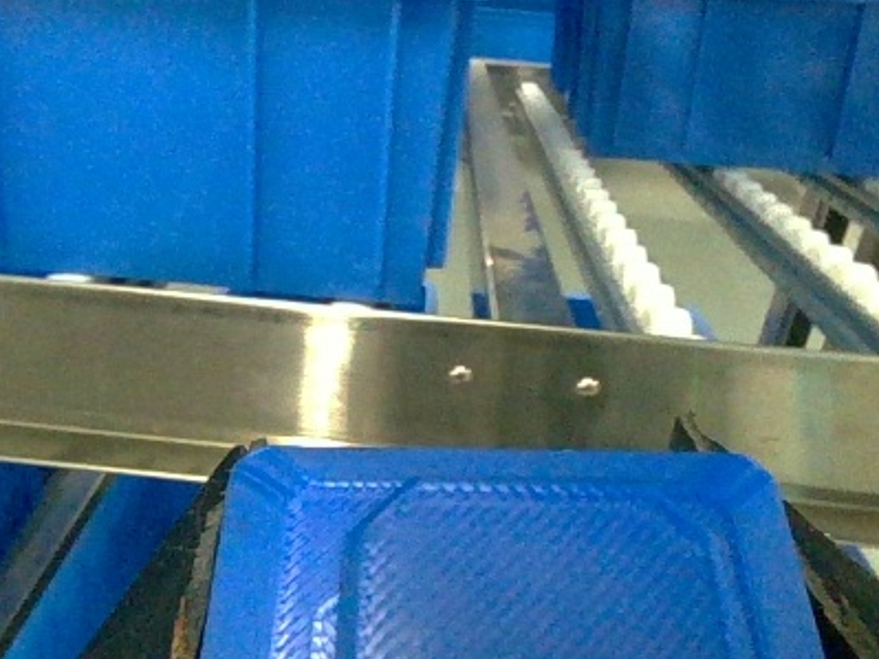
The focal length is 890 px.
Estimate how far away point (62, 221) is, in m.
0.450
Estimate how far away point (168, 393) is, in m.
0.418
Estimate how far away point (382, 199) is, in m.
0.431
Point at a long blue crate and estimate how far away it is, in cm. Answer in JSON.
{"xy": [117, 106], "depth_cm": 42.4}
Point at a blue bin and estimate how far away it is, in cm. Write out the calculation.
Location: (481, 618)
Endpoints: (208, 617), (811, 617)
Size in the image = 811 − 208 = 603 px
Actual size ≈ 4.7 cm
Depth = focal length × actual size ÷ size in the image = 890 × 4.7 ÷ 603 = 6.9 cm
